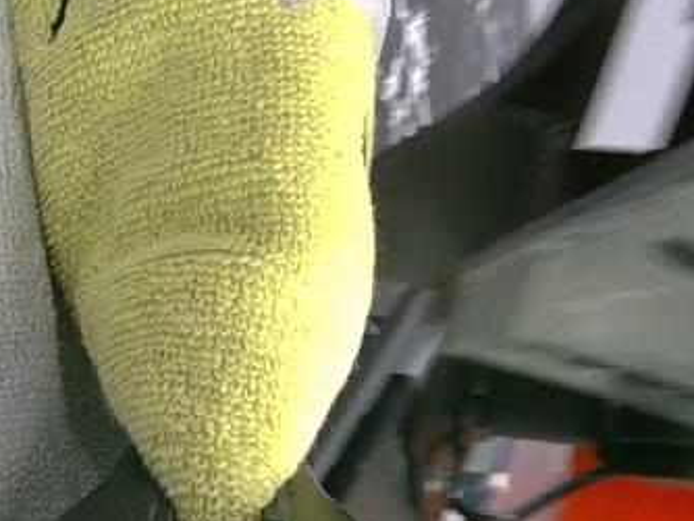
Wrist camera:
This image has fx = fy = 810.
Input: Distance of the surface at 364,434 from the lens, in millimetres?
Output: 345
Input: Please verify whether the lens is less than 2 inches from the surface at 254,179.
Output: No.
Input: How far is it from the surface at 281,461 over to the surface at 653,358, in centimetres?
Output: 6.6
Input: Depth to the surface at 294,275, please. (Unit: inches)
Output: 4.2
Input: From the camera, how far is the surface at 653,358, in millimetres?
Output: 134
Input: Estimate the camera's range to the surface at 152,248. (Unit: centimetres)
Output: 10.9
